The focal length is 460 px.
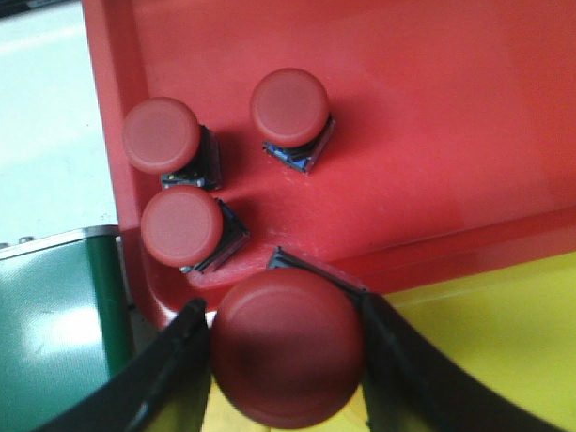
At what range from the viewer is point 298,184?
0.951ft

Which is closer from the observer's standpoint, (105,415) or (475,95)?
(105,415)

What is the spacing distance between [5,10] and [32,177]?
4.87 inches

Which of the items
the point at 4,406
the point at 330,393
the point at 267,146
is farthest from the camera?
the point at 267,146

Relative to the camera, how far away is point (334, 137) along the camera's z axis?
0.962 feet

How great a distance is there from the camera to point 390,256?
26.6cm

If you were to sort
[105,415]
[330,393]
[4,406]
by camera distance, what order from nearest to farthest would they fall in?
[105,415] → [330,393] → [4,406]

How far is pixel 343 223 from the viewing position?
0.931 feet

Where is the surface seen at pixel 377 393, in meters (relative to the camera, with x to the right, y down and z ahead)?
(0.018, 0.036, 0.097)

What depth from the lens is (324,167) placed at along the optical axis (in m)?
0.291

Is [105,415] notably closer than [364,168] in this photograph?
Yes

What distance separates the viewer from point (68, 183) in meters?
0.301

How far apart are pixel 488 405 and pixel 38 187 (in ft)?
1.002

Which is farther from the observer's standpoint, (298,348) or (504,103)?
(504,103)

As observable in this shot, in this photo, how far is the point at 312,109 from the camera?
0.717 feet

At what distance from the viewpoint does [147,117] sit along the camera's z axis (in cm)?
22.2

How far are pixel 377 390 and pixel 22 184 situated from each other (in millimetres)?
287

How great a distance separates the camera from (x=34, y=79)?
12.34 inches

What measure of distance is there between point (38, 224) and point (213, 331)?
24.2cm

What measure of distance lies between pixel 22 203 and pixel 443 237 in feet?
0.875

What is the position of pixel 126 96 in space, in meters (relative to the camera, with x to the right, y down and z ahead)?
(-0.099, -0.073, 0.281)

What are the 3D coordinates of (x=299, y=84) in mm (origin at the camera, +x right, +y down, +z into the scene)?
(5, -63, 220)

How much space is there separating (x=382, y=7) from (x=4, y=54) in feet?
0.853
